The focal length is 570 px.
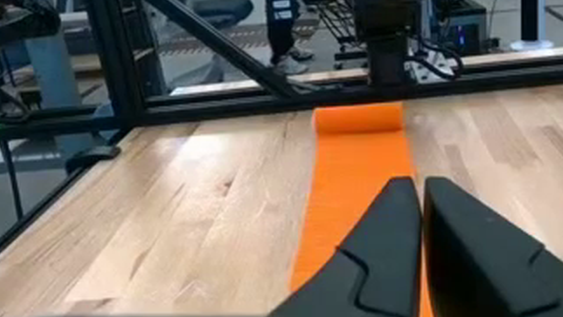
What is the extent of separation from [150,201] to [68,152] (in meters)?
0.31

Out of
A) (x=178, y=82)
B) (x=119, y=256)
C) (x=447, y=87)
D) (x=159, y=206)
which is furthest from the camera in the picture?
(x=178, y=82)

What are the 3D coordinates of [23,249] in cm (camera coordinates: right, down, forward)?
(-21.3, 7.5, 51.6)

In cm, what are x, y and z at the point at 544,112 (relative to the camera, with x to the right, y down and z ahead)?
(28.2, -4.9, 56.6)

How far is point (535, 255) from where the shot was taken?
0.227 ft

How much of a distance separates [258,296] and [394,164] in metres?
0.20

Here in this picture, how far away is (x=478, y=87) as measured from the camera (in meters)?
0.69

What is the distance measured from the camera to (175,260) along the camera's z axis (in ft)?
1.50

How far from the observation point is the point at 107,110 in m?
0.82

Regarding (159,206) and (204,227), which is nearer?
(204,227)

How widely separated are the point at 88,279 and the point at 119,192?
14.4cm

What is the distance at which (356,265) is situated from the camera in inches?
2.76

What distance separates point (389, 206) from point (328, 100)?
66.1cm

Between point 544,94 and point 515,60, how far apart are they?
0.14m

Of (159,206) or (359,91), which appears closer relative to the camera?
(159,206)

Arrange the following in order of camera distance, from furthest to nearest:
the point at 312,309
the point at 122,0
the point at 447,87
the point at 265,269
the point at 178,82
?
the point at 178,82 > the point at 122,0 > the point at 447,87 > the point at 265,269 > the point at 312,309

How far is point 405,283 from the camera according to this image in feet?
0.21

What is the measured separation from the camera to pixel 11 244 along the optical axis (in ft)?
1.74

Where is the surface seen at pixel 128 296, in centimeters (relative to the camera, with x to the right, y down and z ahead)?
(-10.6, 9.7, 42.7)

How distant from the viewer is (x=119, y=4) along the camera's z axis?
75.8 centimetres

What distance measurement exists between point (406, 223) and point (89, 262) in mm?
436

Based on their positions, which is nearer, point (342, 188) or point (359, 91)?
point (342, 188)

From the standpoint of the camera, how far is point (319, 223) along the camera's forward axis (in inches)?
18.16
